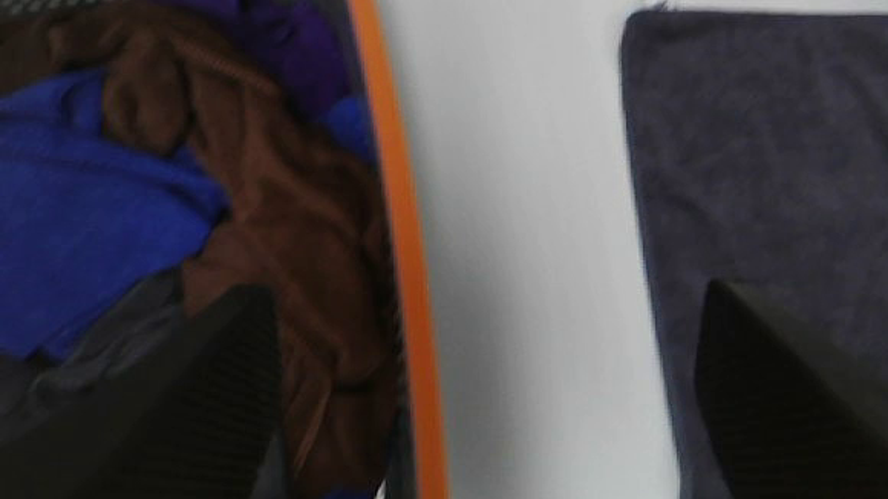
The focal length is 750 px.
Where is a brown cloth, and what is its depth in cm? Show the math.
Location: (303, 231)
Edge pixels: (95, 7), (394, 414)
Apparent size = √((394 - 95)² + (414 - 7)²) = 505 px
Actual size ≈ 26.6 cm
Distance from the camera = focal length × actual size / apparent size = 750 × 26.6 / 505 = 39.5 cm
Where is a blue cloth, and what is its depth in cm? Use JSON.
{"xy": [100, 216], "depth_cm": 38.2}
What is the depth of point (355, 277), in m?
0.38
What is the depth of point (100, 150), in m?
0.39
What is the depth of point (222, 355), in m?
0.10
